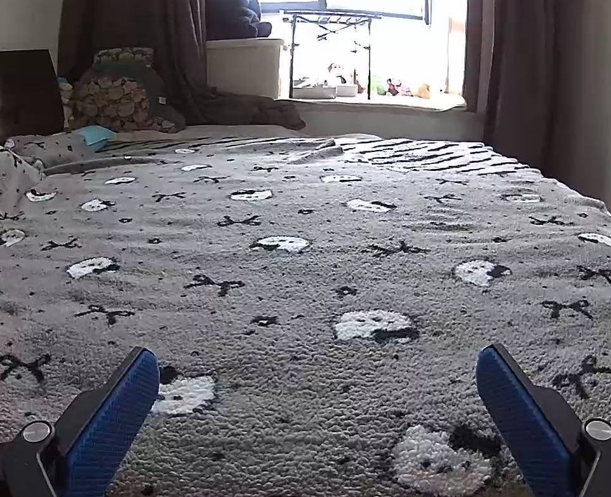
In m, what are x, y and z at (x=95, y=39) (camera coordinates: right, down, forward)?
(-1.077, -1.047, 1.569)

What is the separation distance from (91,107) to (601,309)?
1.962 meters

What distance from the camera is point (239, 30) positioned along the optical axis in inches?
67.90

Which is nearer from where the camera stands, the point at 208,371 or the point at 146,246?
the point at 208,371

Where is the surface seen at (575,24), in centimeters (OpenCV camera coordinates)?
(141.5, -118.0, 144.7)

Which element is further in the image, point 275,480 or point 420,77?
point 420,77

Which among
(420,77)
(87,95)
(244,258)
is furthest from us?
(420,77)

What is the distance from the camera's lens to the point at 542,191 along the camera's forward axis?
0.870m

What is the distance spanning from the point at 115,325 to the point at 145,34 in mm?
1713

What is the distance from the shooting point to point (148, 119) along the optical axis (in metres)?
1.659

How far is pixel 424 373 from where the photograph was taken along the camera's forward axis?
0.363 meters

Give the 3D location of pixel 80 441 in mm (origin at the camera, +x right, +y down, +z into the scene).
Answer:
(-51, 44, 70)

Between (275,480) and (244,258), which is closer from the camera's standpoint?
(275,480)

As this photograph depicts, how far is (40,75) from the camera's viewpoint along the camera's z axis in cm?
135.1

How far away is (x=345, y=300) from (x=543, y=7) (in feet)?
6.229

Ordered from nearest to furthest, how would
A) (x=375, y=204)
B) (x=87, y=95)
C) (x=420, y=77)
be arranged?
(x=375, y=204) → (x=87, y=95) → (x=420, y=77)

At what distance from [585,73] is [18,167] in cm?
238.3

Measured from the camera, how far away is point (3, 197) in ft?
2.503

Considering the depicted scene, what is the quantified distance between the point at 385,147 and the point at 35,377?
1.329m

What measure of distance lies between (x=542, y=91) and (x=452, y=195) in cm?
128.4

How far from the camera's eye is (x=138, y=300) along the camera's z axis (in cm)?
48.8

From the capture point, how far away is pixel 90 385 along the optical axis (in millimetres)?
338

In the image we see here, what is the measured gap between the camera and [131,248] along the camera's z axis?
2.054 ft
